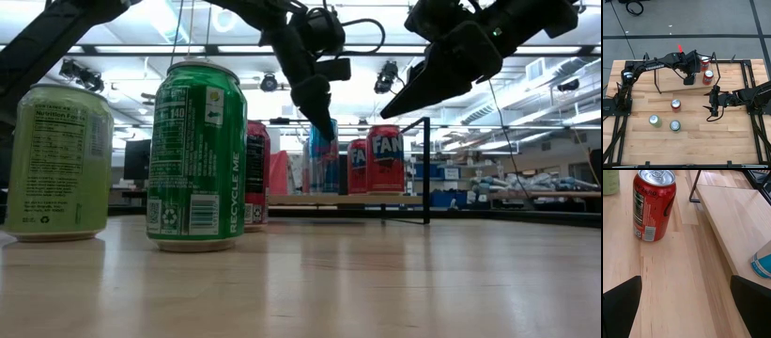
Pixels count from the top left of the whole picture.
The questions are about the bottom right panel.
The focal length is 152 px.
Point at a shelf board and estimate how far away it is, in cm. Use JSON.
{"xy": [731, 221], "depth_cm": 31.6}
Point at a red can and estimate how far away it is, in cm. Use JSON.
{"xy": [654, 205], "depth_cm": 21.9}
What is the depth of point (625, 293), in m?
0.078
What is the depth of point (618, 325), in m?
0.072
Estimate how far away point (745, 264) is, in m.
0.259
